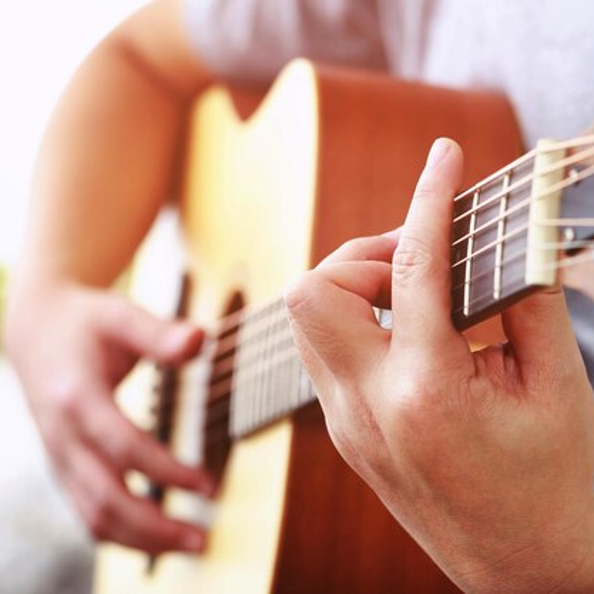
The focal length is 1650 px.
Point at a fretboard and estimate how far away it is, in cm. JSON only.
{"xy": [476, 289], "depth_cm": 90.8}
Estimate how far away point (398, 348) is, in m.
0.930
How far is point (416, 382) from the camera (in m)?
0.916
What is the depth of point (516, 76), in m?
1.244
